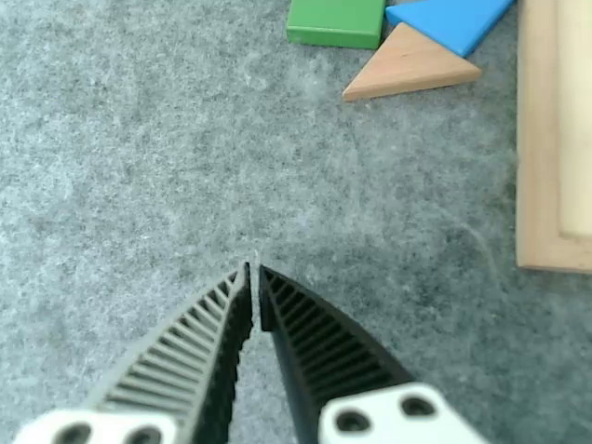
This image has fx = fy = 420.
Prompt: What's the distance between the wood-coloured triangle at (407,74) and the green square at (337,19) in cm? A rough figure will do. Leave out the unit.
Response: 2

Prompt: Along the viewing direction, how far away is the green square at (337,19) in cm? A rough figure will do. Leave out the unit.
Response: 10

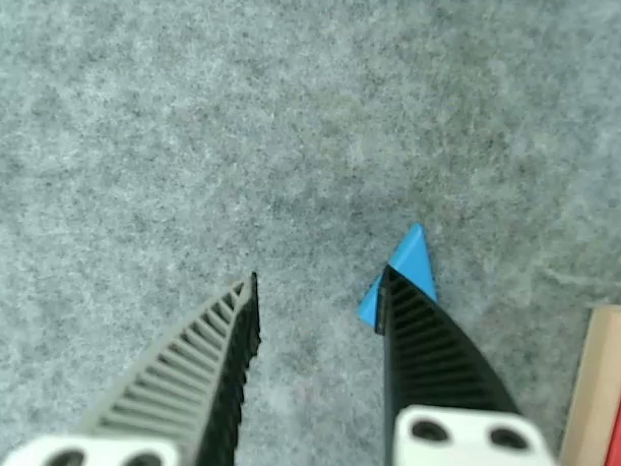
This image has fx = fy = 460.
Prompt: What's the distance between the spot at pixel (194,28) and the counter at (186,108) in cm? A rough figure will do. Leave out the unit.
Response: 2

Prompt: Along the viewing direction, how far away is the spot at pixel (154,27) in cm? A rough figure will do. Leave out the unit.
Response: 13

